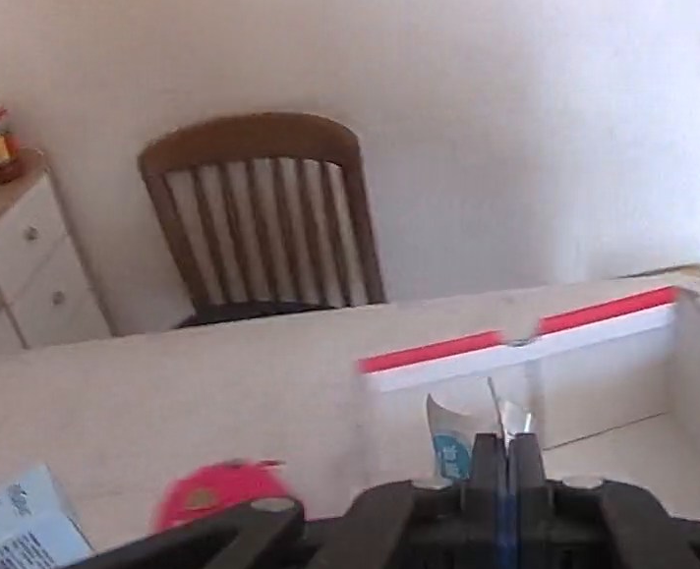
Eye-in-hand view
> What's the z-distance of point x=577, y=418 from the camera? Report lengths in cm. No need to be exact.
47
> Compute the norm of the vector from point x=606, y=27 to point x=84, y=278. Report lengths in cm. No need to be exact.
111
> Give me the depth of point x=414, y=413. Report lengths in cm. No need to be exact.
46
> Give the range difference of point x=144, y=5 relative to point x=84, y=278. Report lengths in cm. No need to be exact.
-24
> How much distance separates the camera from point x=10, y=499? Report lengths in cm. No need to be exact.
22
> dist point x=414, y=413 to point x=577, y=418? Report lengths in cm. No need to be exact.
11
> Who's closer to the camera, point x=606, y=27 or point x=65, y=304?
point x=606, y=27
